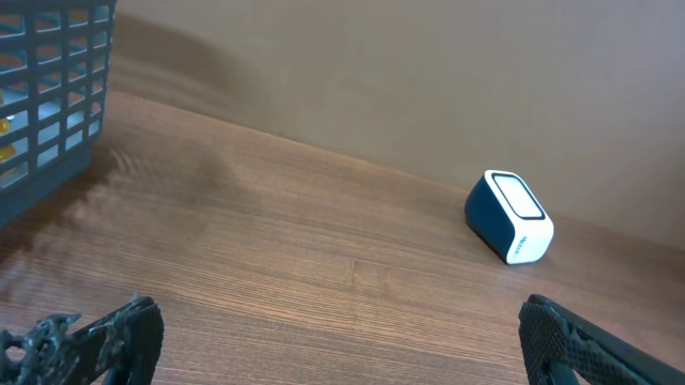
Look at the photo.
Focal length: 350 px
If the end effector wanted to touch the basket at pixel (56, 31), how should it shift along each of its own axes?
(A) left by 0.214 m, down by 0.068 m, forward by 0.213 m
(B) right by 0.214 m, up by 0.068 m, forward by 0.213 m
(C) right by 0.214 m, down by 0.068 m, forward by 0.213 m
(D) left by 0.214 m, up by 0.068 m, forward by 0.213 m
D
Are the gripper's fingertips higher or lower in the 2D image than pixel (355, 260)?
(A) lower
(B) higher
A
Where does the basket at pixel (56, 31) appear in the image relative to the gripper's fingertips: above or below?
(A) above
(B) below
A
